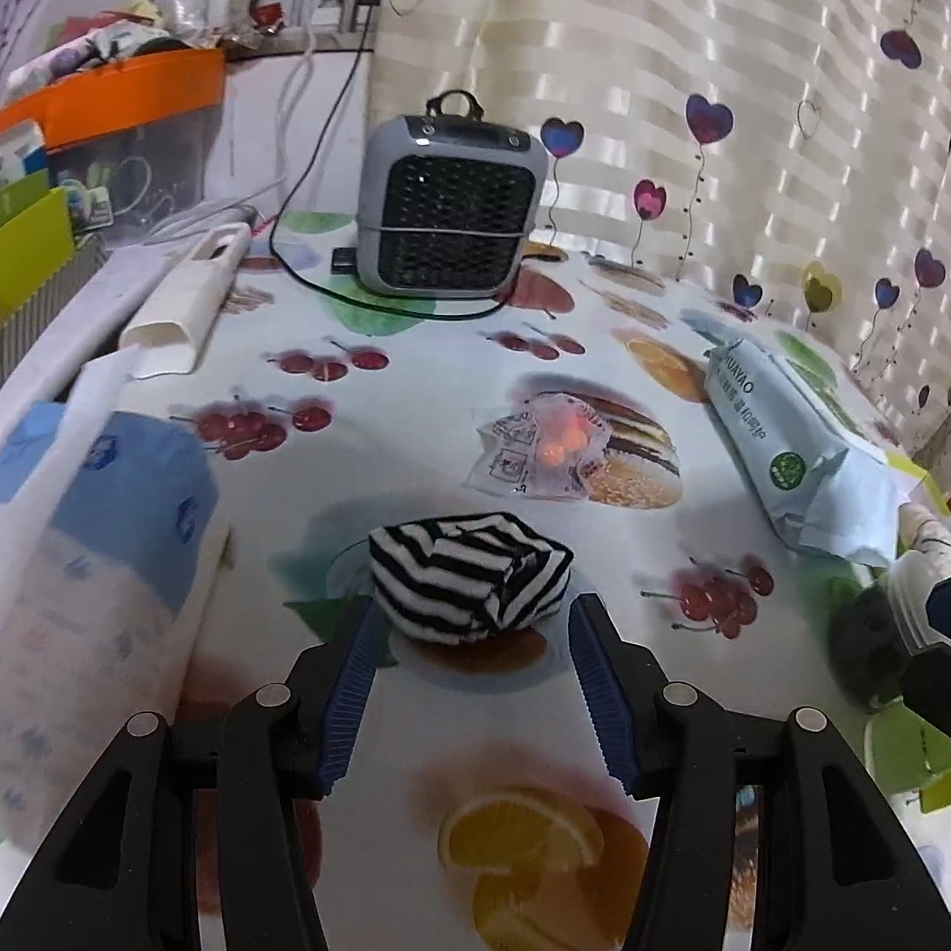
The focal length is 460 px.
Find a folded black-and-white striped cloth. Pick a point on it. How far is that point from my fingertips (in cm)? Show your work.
Where the fingertips would meet: pixel (472, 607), depth ≈ 13.1 cm
Folded black-and-white striped cloth: pixel (471, 585), depth ≈ 14.4 cm
Forward = object depth − fingertip depth = 14.4 − 13.1 = 1.3 cm
Right of the fingertips ≈ 0.0 cm
Down from the fingertips ≈ -0.3 cm
Total distance = √(forward² + right² + down²) = √(1.3² + 0.0² + (-0.3)²) = 1.3 cm
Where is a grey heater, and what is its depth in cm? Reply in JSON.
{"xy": [447, 206], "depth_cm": 24.9}
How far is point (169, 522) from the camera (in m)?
0.11
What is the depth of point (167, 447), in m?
0.12
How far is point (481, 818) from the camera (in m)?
0.12
